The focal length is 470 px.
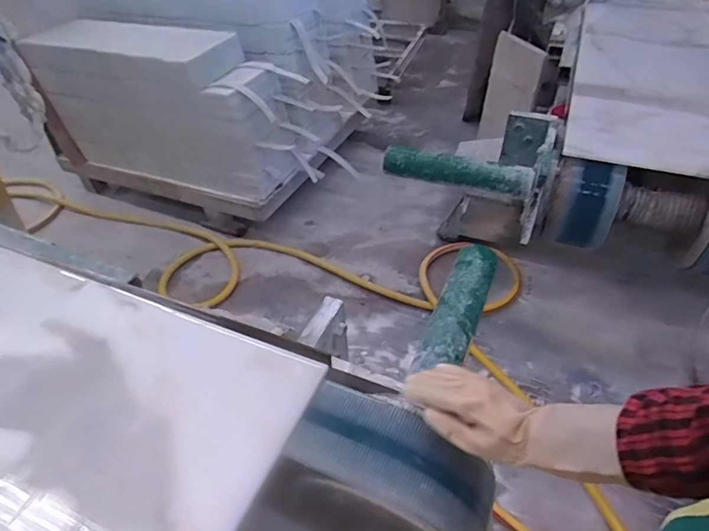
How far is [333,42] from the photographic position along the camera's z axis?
2.11 meters

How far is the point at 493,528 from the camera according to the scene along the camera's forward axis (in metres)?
1.19

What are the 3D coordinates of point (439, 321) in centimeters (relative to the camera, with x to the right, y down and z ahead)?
(15.4, 10.1, 85.5)

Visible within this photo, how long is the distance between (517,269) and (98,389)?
1.58 meters

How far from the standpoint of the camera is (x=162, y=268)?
195.7 cm

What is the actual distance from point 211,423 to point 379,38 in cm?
228.7

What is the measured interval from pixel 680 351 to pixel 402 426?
145.2 centimetres

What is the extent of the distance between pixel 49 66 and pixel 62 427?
182.1cm

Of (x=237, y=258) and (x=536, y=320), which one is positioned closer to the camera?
(x=536, y=320)

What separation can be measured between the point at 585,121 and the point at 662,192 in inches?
10.35

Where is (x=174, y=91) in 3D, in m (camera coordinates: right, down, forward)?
(-0.643, -0.622, 1.688)

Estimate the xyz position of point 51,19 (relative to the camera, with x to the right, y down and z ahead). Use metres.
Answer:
(-1.235, -1.004, 1.922)

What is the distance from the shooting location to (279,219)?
2095mm

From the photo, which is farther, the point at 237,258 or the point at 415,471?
the point at 237,258

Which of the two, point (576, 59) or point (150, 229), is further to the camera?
point (150, 229)

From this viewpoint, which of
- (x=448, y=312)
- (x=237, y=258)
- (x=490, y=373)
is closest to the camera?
(x=448, y=312)

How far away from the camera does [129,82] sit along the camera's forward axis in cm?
176.9

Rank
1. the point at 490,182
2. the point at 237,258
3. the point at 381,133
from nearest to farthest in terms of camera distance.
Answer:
1. the point at 490,182
2. the point at 237,258
3. the point at 381,133

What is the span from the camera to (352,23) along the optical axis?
7.058ft

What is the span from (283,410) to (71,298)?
41.6cm

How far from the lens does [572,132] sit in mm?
1166

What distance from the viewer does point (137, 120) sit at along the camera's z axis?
6.128 ft

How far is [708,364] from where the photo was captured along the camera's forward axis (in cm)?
155.9
